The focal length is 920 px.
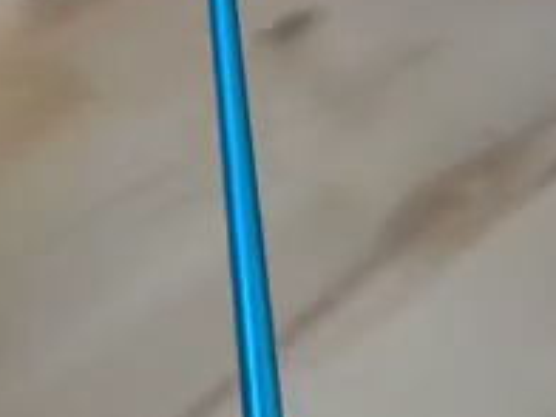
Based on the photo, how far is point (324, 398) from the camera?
0.808 ft

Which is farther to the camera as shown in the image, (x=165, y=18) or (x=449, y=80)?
(x=449, y=80)

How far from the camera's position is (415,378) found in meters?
0.258

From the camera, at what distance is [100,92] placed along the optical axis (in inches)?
10.07

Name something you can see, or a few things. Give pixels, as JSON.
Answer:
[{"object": "thin teal brush", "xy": [239, 228]}]

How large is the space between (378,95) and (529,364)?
9.2cm

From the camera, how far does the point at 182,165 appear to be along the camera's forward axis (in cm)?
25.6

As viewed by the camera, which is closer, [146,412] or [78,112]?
[146,412]

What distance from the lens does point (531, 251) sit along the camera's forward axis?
28.7cm

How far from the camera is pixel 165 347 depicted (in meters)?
0.236

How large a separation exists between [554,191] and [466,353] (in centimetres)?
6.4

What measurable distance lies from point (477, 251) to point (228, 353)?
0.086 m

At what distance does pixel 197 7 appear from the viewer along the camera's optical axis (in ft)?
0.906

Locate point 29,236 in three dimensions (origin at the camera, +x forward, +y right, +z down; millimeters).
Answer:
(234, -64, 7)

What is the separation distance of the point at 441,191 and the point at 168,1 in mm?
98

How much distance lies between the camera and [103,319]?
233mm

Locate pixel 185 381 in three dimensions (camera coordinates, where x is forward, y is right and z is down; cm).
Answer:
(23.4, -2.4, 4.5)

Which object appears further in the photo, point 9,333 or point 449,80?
point 449,80
